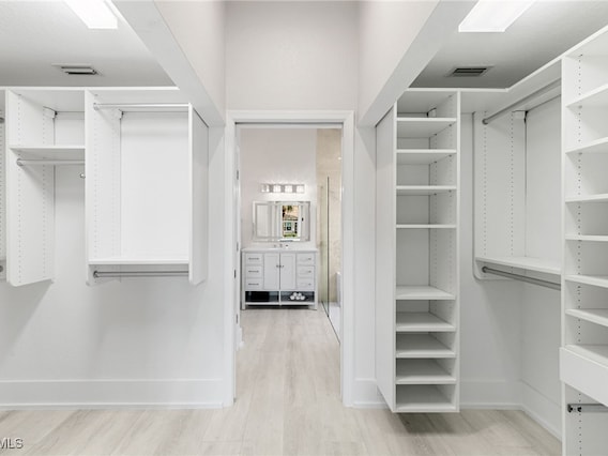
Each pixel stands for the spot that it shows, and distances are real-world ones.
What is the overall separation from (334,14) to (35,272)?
109 inches

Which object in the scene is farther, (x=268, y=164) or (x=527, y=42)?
(x=268, y=164)

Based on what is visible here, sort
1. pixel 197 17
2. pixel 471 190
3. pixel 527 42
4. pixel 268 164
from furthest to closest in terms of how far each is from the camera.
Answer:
1. pixel 268 164
2. pixel 471 190
3. pixel 527 42
4. pixel 197 17

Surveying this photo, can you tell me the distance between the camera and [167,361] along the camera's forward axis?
2.54m

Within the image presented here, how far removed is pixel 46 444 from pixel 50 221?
145 centimetres

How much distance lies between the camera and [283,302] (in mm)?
5503

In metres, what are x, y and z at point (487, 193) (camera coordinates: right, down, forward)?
(1.36, -0.26, 2.67)

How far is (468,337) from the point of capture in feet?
8.79

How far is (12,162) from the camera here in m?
2.16

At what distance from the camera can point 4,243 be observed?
8.21 ft

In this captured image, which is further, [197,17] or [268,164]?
[268,164]

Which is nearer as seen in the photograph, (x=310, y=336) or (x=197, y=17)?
(x=197, y=17)

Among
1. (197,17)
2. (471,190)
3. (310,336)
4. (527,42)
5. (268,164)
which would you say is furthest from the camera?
(268,164)

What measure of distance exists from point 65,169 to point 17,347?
1351 mm

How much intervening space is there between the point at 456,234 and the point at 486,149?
2.94ft

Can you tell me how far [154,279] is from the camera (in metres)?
2.53

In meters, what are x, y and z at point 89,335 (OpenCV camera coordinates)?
(-1.58, 0.79, 2.53)

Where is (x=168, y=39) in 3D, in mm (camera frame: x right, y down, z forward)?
(-494, -688, 1262)

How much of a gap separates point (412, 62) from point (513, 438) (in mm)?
2310

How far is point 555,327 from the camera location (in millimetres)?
2372

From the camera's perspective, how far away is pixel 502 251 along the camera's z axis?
2.67m

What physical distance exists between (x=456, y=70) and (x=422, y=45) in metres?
1.37

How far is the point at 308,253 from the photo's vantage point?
551 cm
